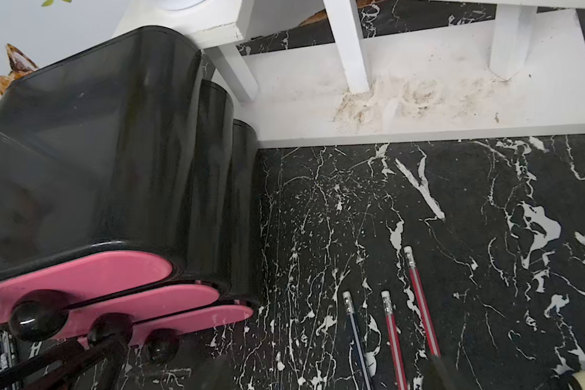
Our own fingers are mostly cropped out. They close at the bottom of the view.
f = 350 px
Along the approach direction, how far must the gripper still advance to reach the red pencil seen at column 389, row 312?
roughly 16.1 cm
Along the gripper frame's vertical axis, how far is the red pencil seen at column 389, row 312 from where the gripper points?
14.6 cm down
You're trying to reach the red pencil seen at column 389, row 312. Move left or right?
right
